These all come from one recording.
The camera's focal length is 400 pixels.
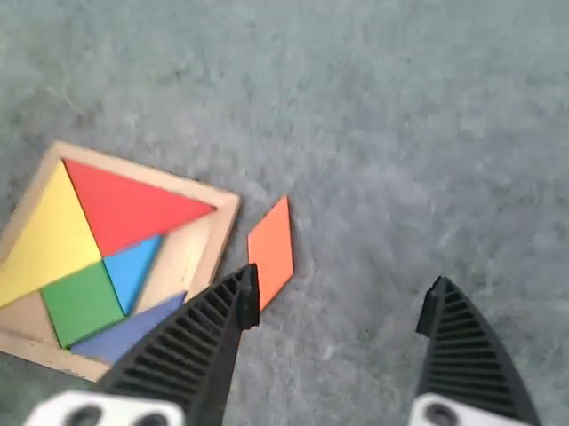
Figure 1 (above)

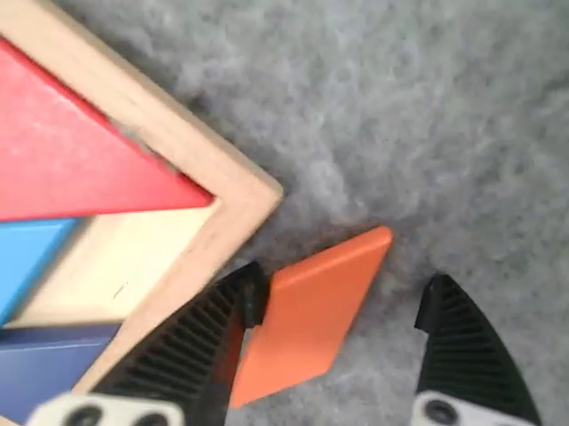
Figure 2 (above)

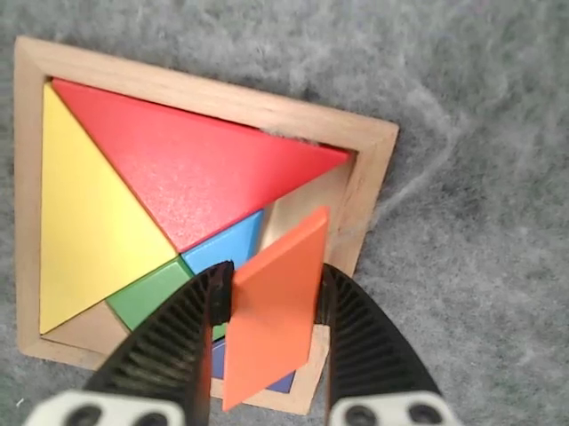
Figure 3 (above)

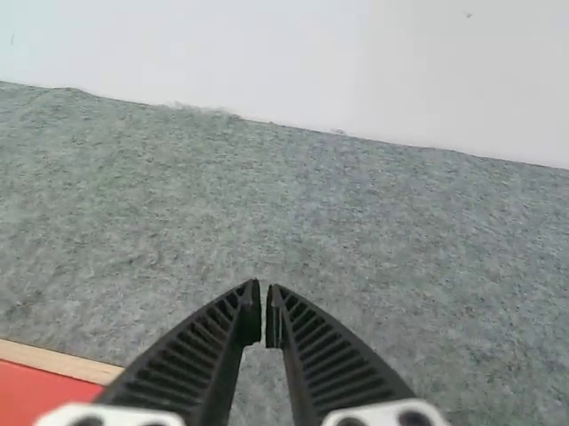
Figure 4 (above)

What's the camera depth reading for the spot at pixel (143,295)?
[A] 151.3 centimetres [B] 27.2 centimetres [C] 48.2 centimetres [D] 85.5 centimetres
[B] 27.2 centimetres

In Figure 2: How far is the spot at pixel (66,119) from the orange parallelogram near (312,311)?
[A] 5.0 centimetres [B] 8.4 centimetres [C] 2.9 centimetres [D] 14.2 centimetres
[B] 8.4 centimetres

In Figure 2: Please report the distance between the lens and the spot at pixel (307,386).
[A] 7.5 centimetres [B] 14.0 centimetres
[B] 14.0 centimetres

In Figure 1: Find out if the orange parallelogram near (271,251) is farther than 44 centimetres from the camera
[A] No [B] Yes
[A] No

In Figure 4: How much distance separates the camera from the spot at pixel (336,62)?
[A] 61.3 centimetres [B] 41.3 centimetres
[B] 41.3 centimetres

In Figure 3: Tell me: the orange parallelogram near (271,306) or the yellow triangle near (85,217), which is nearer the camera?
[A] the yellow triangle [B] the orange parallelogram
[B] the orange parallelogram

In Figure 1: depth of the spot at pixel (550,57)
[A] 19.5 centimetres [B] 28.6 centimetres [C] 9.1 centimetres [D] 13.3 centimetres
[B] 28.6 centimetres

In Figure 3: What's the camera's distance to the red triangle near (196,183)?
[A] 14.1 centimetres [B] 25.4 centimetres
[A] 14.1 centimetres

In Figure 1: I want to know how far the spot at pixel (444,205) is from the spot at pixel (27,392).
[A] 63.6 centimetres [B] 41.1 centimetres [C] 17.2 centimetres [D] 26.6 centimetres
[D] 26.6 centimetres

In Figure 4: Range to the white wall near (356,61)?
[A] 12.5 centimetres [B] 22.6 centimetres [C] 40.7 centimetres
[C] 40.7 centimetres

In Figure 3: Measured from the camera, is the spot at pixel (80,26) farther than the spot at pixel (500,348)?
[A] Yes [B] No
[B] No

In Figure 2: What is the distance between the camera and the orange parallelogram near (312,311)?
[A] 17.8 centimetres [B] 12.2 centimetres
[B] 12.2 centimetres

